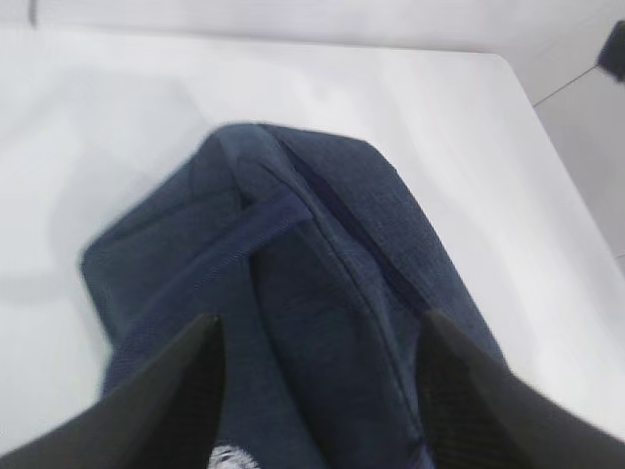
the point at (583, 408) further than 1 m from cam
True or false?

false

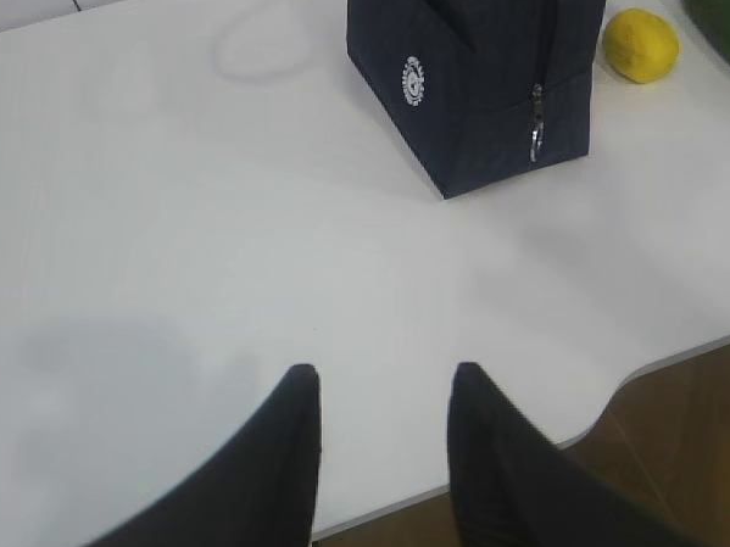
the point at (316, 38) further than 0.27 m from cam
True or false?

true

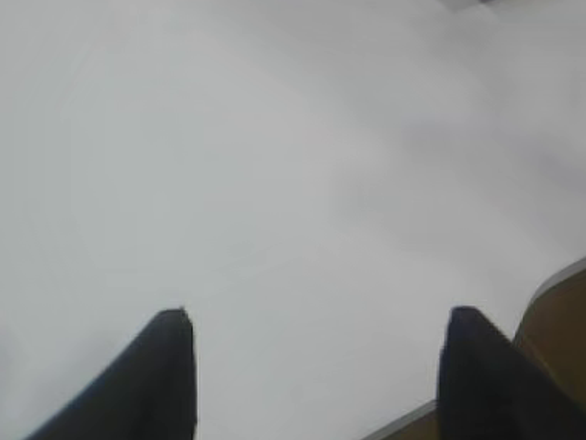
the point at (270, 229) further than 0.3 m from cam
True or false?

true

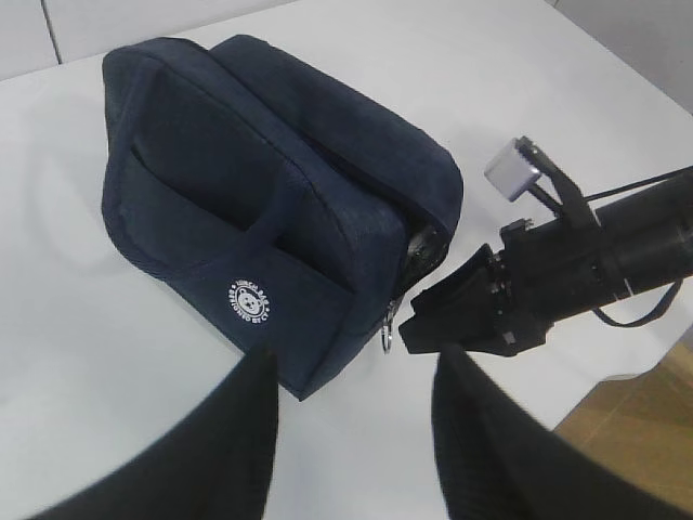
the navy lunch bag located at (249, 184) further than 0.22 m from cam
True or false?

true

